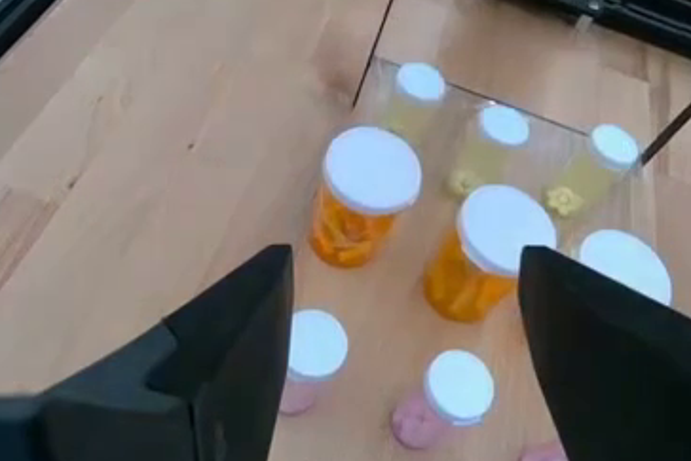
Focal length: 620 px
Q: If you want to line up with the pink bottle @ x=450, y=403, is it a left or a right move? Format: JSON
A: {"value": "right"}
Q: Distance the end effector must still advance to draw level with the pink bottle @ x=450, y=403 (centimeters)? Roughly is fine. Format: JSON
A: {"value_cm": 9}
